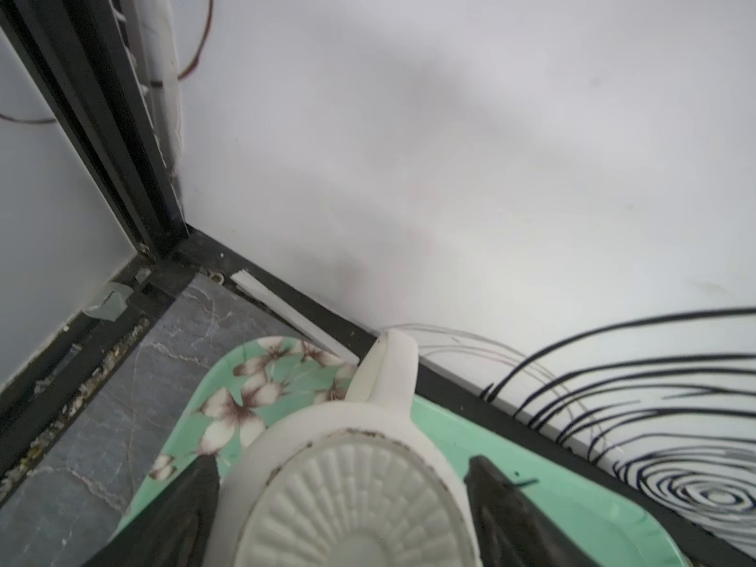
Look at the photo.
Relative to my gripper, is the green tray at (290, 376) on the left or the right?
left
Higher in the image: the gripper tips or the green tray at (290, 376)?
the green tray at (290, 376)
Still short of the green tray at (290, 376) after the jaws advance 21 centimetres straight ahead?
nope
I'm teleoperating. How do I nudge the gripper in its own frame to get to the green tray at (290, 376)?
left 3.0 centimetres; down 4.4 centimetres; forward 8.9 centimetres
